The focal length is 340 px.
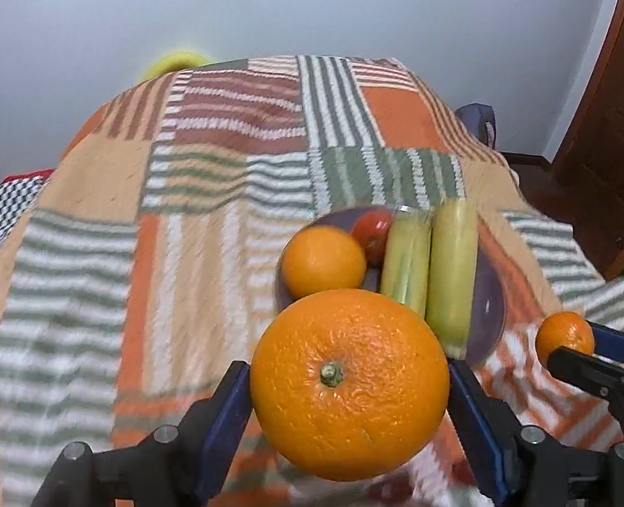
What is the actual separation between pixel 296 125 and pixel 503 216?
296 millimetres

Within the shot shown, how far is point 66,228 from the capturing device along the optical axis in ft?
0.885

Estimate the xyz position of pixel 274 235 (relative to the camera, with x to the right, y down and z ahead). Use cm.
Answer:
(-3.7, -1.7, 33.2)

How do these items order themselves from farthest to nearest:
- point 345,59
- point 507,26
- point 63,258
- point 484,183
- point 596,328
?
point 507,26 > point 345,59 > point 484,183 > point 63,258 > point 596,328

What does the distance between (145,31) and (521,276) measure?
4.145 ft

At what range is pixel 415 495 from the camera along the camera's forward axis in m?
0.160

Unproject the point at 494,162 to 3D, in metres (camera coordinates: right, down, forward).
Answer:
(0.294, -0.157, 0.492)

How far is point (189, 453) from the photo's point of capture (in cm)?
6.7

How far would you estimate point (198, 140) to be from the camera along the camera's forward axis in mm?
383

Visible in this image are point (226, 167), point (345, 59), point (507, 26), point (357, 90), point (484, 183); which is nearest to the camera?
point (226, 167)

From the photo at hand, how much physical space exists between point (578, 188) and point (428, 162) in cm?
188.8

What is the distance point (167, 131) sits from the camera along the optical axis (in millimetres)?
382

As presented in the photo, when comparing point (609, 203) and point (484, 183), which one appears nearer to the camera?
point (484, 183)

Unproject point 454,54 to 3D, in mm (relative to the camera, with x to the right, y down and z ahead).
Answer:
(600, -903, 1237)

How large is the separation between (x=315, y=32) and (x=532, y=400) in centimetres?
128.4

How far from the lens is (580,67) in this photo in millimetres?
1344

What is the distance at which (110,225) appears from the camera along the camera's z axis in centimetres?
29.9

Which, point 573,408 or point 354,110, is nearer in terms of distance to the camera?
point 573,408

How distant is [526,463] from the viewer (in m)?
0.056

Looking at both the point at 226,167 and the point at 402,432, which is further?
the point at 226,167

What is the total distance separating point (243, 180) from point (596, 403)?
412 mm

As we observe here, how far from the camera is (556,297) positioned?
0.284 meters

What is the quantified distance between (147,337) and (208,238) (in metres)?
0.111
